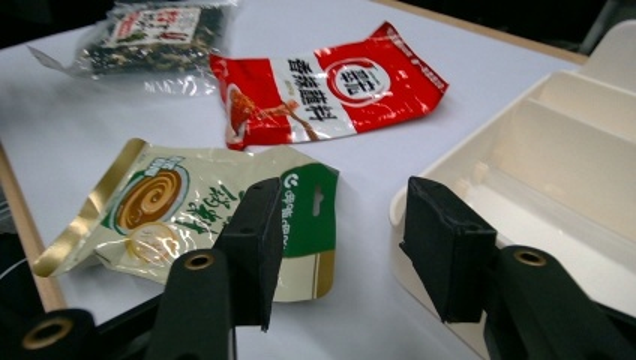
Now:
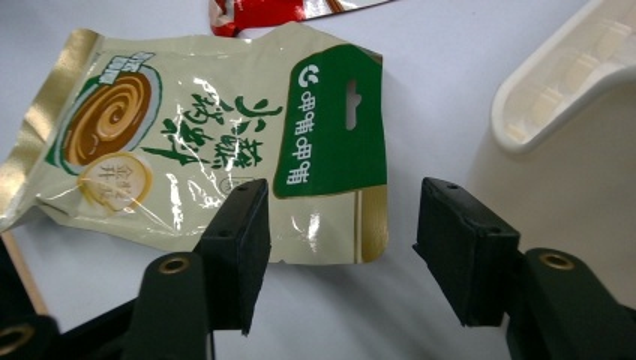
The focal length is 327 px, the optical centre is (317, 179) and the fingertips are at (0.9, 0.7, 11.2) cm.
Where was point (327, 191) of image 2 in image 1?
[298, 254]
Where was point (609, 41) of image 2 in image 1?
[478, 172]
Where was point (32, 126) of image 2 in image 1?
[93, 202]
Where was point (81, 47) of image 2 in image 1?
[132, 150]
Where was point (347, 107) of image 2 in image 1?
[314, 201]
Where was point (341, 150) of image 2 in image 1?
[308, 229]
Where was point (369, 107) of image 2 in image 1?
[328, 202]
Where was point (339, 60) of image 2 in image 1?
[312, 172]
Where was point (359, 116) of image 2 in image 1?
[321, 207]
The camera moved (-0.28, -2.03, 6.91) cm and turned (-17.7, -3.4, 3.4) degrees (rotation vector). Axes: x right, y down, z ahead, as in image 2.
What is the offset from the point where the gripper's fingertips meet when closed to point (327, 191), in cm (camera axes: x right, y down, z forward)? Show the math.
Match in image 1: (298, 254)
Lens distortion: small
Without the rotation = (298, 254) rotated by (17.7, 3.4, -3.4) degrees = (319, 152)
Parallax in y = 152 − 191 = -39 px
Pixels from centre = 152 − 179 = -27 px
Depth = (focal length × move down − pixels from centre × move ahead) / parallax = (327 × (-2.03) − (-27) × 6.91) / (-39) = (-663.81 − (-186.57)) / (-39) = -477.24 / (-39) = 12.2 cm
Right of the camera = (x − centre x) × depth / focal length = (327 − 317) × 12.2 / 327 = 0.4 cm
Down from the camera = (y − centre y) × depth / focal length = (191 − 179) × 12.2 / 327 = 0.4 cm
From the fingertips = (right, down, depth) − fingertips = (0.4, 0.4, 12.2) − (0.9, 0.7, 11.2) = (-0.5, -0.3, 1.0) cm
Between the fingers? maybe
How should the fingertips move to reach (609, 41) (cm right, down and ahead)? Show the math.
Match in image 1: (478, 172)
Lens distortion: small
Without the rotation = (478, 172) rotated by (17.7, 3.4, -3.4) degrees = (510, 53)
Parallax in x = 510 − 609 = -99 px
Pixels from centre = 510 − 317 = 193 px
Depth = (focal length × move right − pixels from centre × move ahead) / parallax = (327 × (-0.28) − 193 × 6.91) / (-99) = (-91.56 − 1333.63) / (-99) = -1425.19 / (-99) = 14.4 cm
Right of the camera = (x − centre x) × depth / focal length = (609 − 317) × 14.4 / 327 = 12.9 cm
Down from the camera = (y − centre y) × depth / focal length = (41 − 179) × 14.4 / 327 = -6.1 cm
From the fingertips = (right, down, depth) − fingertips = (12.9, -6.1, 14.4) − (0.9, 0.7, 11.2) = (12.0, -6.8, 3.2) cm
Between the fingers? no
